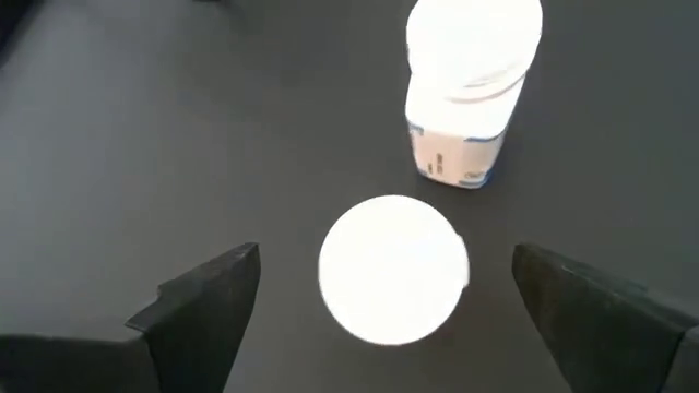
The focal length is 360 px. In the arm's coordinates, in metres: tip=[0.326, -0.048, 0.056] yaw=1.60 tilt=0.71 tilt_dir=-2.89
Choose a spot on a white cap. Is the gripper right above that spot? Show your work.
White cap: at (394, 258)
Spot straight below the gripper: (385, 262)
Error right in the image ≈ 0.003 m
Error up in the image ≈ 0.001 m
Image right, in the arm's axes = (cos(yaw), sin(yaw)) = (cos(1.60), sin(1.60)) = (-0.029, 1.000)
Image up, in the arm's axes = (-sin(yaw), cos(yaw)) = (-1.000, -0.029)
Move = error right × image right + error up × image up = 0.003 × (-0.029, 1.000) + 0.001 × (-1.000, -0.029) = (-0.001, 0.003) m
Target = tip + move = (0.326, -0.048) + (-0.001, 0.003) = (0.325, -0.045) m
Length of the move = √((-0.001)² + 0.003²) = 0.003 m
Lined up (within 0.02 m)? 0.003 < 0.02, so yes
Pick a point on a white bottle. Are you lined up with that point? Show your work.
White bottle: at (472, 37)
Spot straight below the gripper: (385, 262)
Error right in the image ≈ 0.031 m
Error up in the image ≈ 0.060 m
Image right, in the arm's axes = (cos(yaw), sin(yaw)) = (cos(1.60), sin(1.60)) = (-0.029, 1.000)
Image up, in the arm's axes = (-sin(yaw), cos(yaw)) = (-1.000, -0.029)
Move = error right × image right + error up × image up = 0.031 × (-0.029, 1.000) + 0.060 × (-1.000, -0.029) = (-0.061, 0.029) m
Target = tip + move = (0.326, -0.048) + (-0.061, 0.029) = (0.265, -0.019) m
Length of the move = √((-0.061)² + 0.029²) = 0.068 m
Lined up (within 0.02 m)? 0.068 ≥ 0.02, so no
